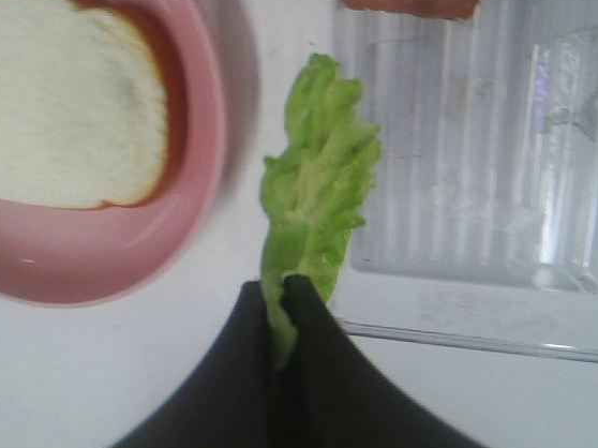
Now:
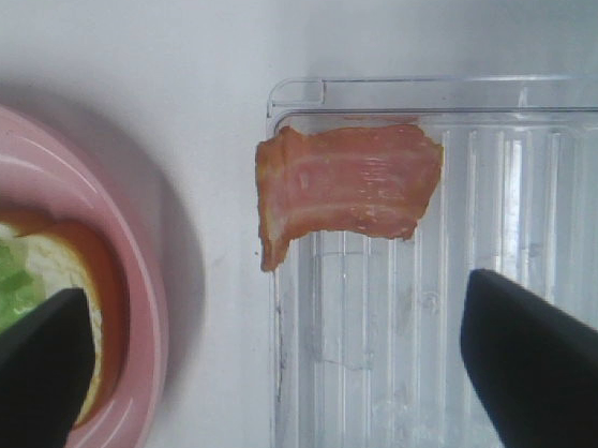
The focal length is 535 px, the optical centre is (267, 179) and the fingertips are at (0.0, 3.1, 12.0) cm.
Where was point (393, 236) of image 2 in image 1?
[454, 15]
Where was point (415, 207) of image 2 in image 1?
out of view
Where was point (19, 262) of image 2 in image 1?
[81, 34]
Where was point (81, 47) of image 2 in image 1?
out of view
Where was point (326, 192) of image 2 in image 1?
out of view
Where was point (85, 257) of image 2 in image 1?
[145, 33]
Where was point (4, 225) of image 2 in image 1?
out of view
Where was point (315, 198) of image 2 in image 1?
out of view
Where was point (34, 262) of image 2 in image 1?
[96, 36]
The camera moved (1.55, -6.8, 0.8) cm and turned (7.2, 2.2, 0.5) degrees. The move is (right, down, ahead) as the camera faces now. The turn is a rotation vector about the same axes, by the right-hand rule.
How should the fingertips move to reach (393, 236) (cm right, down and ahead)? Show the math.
In image 1: (454, 15)
Lens distortion: small
Without the rotation = (454, 15) rotated by (-7.2, -2.2, -0.5) degrees = (425, 86)
Disparity in y = 86 − 236 = -150 px
Pixels from centre = 86 − 179 = -93 px
Depth = (focal length × move down − pixels from centre × move ahead) ÷ disparity = (535 × (-6.8) − (-93) × 0.8) ÷ (-150) = (-3638 − (-74.4)) ÷ (-150) = -3563.6 ÷ (-150) = 23.8 cm
Right of the camera = (x − centre x) × depth ÷ focal length = (393 − 267) × 23.8 ÷ 535 = 5.6 cm
Down from the camera = (y − centre y) × depth ÷ focal length = (236 − 179) × 23.8 ÷ 535 = 2.5 cm
Offset = (right, down, depth) − fingertips = (5.6, 2.5, 23.8) − (0.0, 3.1, 12.0) = (5.6, -0.6, 11.8) cm
Between the fingers? no
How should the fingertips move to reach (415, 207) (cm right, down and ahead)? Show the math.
In image 1: out of view, so can't triangulate
Depth by eye ≈ 23.0 cm
Right of the camera = (x − centre x) × depth ÷ focal length = (415 − 267) × 23.0 ÷ 535 = 6.4 cm
Down from the camera = (y − centre y) × depth ÷ focal length = (207 − 179) × 23.0 ÷ 535 = 1.2 cm
Offset = (right, down, depth) − fingertips = (6.4, 1.2, 23.0) − (0.0, 3.1, 12.0) = (6.4, -1.9, 11.0) cm
Between the fingers? no
